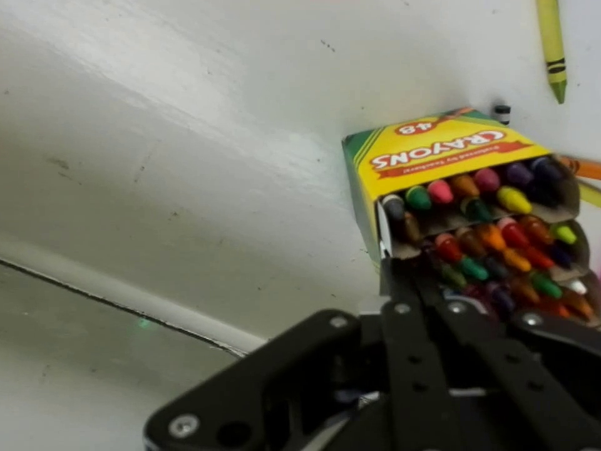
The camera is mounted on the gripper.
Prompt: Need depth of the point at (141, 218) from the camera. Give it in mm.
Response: 264 millimeters.

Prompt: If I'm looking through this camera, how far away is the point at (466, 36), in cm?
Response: 22.8 centimeters.

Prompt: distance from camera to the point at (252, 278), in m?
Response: 0.286 meters.

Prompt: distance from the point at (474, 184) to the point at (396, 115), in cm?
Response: 9.3 centimeters.

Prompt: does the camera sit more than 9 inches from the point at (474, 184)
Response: No.

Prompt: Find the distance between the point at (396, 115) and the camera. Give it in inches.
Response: 9.6 inches.

